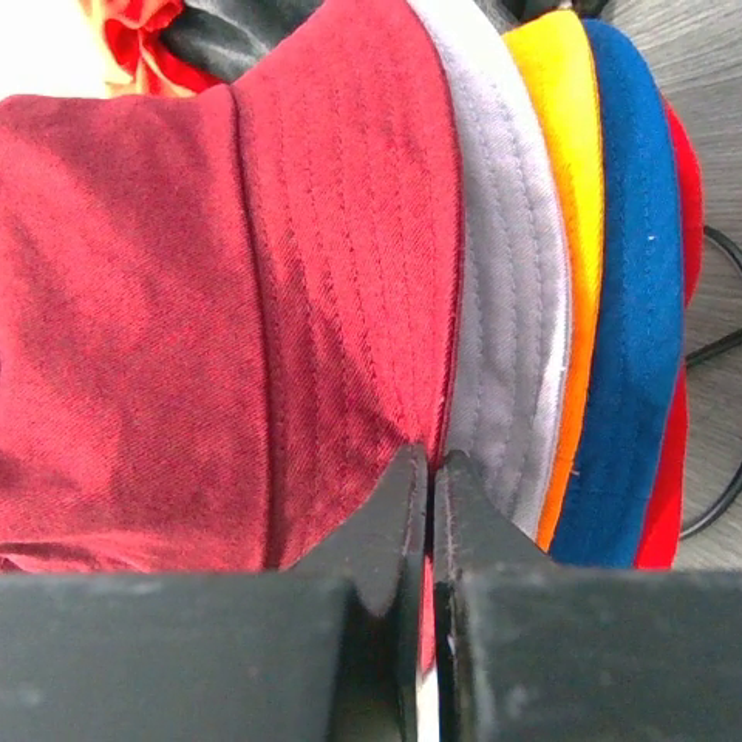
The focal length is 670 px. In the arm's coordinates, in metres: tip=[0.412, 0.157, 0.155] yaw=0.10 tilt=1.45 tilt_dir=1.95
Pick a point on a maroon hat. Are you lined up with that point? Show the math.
Maroon hat: pixel (166, 333)
Where the gripper would land if it went straight down: (429, 459)
Error right in the image ≈ -0.012 m
Error up in the image ≈ 0.026 m
Image right, in the arm's axes = (cos(yaw), sin(yaw)) = (cos(0.10), sin(0.10)) = (0.995, 0.100)
Image up, in the arm's axes = (-sin(yaw), cos(yaw)) = (-0.100, 0.995)
Move = error right · image right + error up · image up = -0.012 · (0.995, 0.100) + 0.026 · (-0.100, 0.995) = (-0.015, 0.025) m
Goal = tip + move = (0.412, 0.157) + (-0.015, 0.025) = (0.397, 0.182) m
Distance to move = √((-0.015)² + 0.025²) = 0.029 m
Lined up (within 0.02 m)? 0.029 ≥ 0.02, so no
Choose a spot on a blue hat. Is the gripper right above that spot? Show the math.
Blue hat: pixel (640, 316)
Where the gripper would land if it went straight down: (429, 459)
Error right in the image ≈ 0.029 m
Error up in the image ≈ 0.030 m
Image right, in the arm's axes = (cos(yaw), sin(yaw)) = (cos(0.10), sin(0.10)) = (0.995, 0.100)
Image up, in the arm's axes = (-sin(yaw), cos(yaw)) = (-0.100, 0.995)
Move = error right · image right + error up · image up = 0.029 · (0.995, 0.100) + 0.030 · (-0.100, 0.995) = (0.026, 0.033) m
Goal = tip + move = (0.412, 0.157) + (0.026, 0.033) = (0.438, 0.190) m
Distance to move = √(0.026² + 0.033²) = 0.042 m
Lined up (within 0.02 m)? 0.042 ≥ 0.02, so no
